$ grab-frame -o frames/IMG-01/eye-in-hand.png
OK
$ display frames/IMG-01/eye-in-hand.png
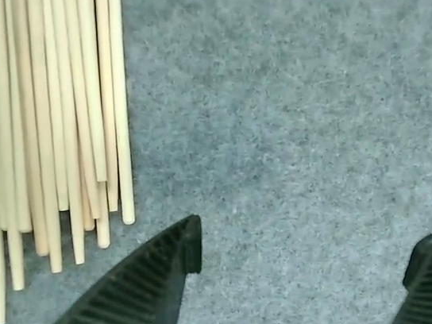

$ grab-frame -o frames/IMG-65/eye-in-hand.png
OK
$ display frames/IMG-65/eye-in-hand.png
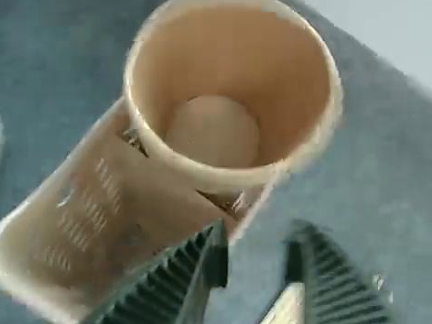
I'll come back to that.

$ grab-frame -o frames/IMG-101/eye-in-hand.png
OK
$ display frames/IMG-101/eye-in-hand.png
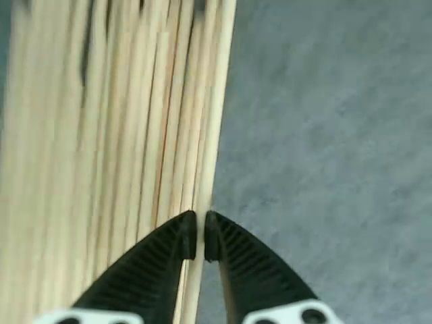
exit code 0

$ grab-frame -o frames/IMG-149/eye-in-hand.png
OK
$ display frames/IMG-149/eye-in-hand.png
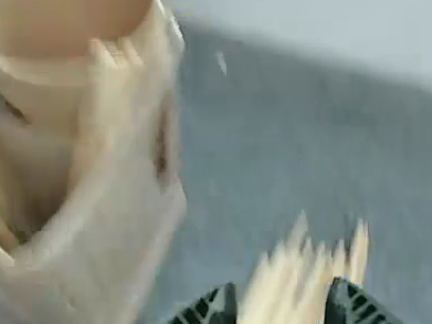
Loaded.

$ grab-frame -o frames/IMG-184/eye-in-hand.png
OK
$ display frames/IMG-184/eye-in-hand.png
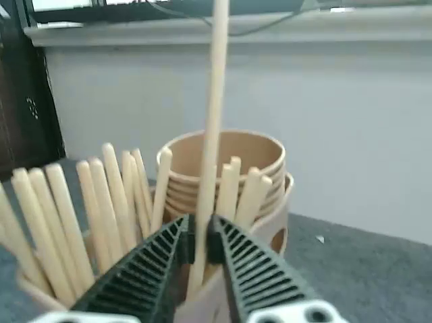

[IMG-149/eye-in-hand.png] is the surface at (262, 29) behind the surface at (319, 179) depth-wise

yes

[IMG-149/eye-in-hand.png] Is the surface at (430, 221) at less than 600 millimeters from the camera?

yes

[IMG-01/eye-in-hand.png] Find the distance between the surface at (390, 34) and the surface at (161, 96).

121 millimeters

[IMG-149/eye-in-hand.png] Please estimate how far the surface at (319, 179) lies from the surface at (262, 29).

173 millimeters

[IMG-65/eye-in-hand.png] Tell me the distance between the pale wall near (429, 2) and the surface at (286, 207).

201 millimeters

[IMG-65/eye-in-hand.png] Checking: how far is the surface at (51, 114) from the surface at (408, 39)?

312 millimeters

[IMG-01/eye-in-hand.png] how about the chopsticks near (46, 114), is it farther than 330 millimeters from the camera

no

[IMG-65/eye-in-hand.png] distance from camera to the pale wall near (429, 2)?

315 millimeters

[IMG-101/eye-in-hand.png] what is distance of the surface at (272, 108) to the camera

159 millimeters

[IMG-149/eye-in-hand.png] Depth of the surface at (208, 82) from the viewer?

442 millimeters

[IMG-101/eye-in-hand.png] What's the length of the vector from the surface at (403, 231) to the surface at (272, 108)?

99 millimeters

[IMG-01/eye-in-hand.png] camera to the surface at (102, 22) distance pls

170 millimeters

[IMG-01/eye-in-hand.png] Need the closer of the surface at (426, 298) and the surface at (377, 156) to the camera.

the surface at (426, 298)

